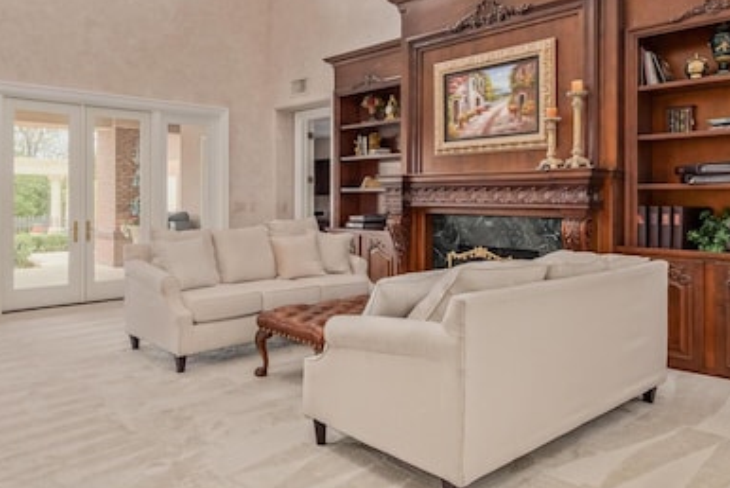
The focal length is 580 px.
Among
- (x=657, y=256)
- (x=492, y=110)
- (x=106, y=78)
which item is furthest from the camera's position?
(x=106, y=78)

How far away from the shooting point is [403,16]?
5.67 metres

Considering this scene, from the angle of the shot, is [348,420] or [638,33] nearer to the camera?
[348,420]

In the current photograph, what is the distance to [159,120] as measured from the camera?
666 centimetres

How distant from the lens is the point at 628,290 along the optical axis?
320cm

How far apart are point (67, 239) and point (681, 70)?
588 cm

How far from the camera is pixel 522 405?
2513mm

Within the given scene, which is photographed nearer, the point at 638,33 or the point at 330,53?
the point at 638,33

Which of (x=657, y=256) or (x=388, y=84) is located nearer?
(x=657, y=256)

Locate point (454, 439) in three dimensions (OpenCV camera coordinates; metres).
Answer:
(0.31, 0.70, 2.25)

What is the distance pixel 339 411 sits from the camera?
2.68 meters

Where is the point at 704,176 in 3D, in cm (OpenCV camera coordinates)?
(224, -47, 420)

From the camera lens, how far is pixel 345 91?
21.7 feet

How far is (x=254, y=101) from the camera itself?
296 inches

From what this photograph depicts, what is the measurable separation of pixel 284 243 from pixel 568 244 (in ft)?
7.19

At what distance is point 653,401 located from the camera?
362 cm

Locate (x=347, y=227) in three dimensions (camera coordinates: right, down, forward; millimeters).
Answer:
(-235, -201, 6673)

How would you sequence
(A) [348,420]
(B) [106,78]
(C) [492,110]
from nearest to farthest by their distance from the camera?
(A) [348,420]
(C) [492,110]
(B) [106,78]

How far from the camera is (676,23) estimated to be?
13.7ft

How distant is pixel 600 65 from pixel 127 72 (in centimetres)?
482

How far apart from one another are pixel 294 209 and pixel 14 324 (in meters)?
3.79

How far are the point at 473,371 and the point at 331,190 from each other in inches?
195

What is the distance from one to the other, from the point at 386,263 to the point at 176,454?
3.73 meters
